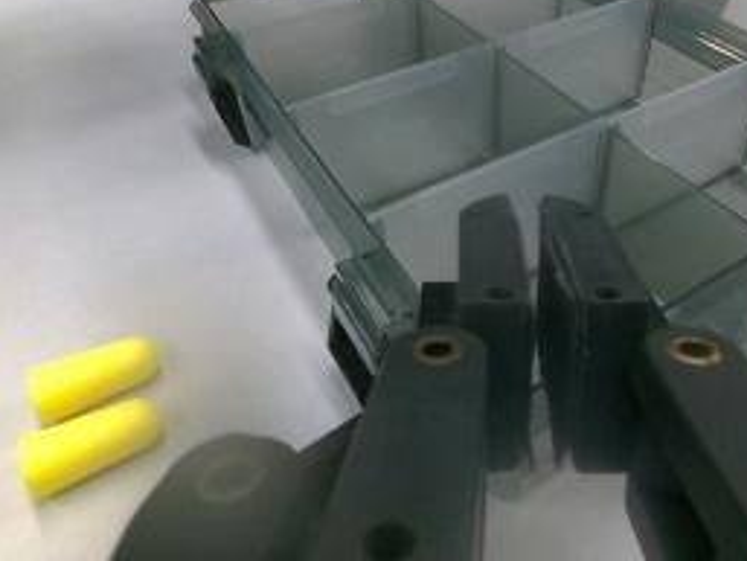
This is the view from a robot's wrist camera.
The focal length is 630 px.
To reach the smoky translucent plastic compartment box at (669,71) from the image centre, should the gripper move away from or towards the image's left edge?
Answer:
away from
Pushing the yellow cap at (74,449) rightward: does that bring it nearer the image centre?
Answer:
yes
